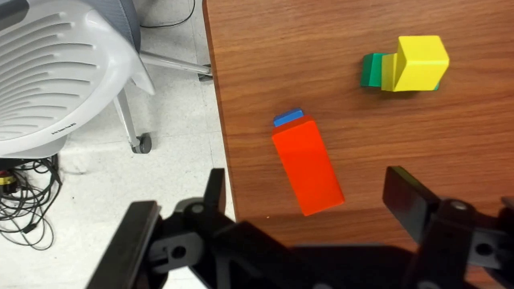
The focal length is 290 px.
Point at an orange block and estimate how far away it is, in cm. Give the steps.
Position in the image: (307, 164)
Endpoints: (284, 169), (327, 153)
Size in the image = sqrt((327 - 284)^2 + (169 - 153)^2) = 46 px
Real size ≈ 2.8 cm
Distance = focal length * real size / size in the image = 290 * 2.8 / 46 = 17.7 cm
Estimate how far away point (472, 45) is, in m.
0.267
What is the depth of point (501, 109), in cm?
27.7
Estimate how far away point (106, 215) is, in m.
1.194
